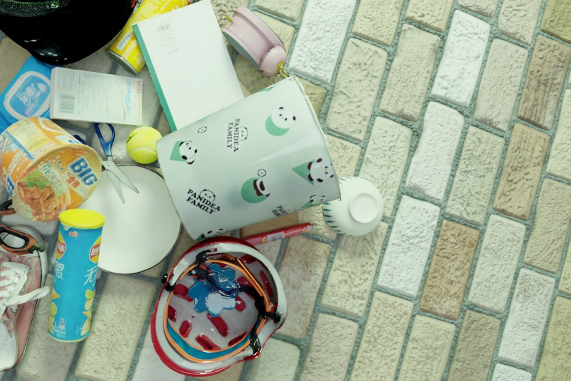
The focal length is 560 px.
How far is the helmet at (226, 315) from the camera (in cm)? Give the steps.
Opposite edges: (217, 236), (216, 374)
Real span ~ 23.8 cm
Span in pixels = sqrt((217 - 216)**2 + (374 - 236)**2) = 138 px
Distance from the camera = focal length * real span / span in pixels = 560 * 23.8 / 138 = 96.6 cm
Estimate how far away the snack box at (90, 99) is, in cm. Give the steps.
Opposite edges: (50, 94), (142, 101)
Real span ~ 15.9 cm
Span in pixels = sqrt((142 - 50)**2 + (101 - 94)**2) = 92 px
Distance from the camera = focal length * real span / span in pixels = 560 * 15.9 / 92 = 96.8 cm
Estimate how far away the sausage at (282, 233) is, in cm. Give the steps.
Opposite edges: (246, 241), (313, 226)
Real span ~ 12.8 cm
Span in pixels = sqrt((313 - 246)**2 + (241 - 226)**2) = 69 px
Distance from the camera = focal length * real span / span in pixels = 560 * 12.8 / 69 = 103.9 cm
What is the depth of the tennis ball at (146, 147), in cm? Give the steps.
Opposite edges: (143, 126), (143, 164)
Real span ~ 6.7 cm
Span in pixels = 164 - 126 = 38 px
Distance from the camera = focal length * real span / span in pixels = 560 * 6.7 / 38 = 98.7 cm
